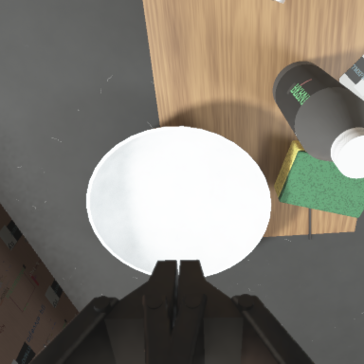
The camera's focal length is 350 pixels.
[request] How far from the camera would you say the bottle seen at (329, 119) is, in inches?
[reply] 9.2
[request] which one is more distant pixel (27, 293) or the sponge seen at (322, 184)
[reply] pixel (27, 293)
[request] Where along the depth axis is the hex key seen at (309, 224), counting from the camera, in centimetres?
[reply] 43.3
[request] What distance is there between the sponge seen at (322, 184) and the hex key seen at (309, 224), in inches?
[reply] 3.2
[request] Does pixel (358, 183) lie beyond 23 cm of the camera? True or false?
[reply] true
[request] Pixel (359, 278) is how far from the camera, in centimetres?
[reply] 48.1
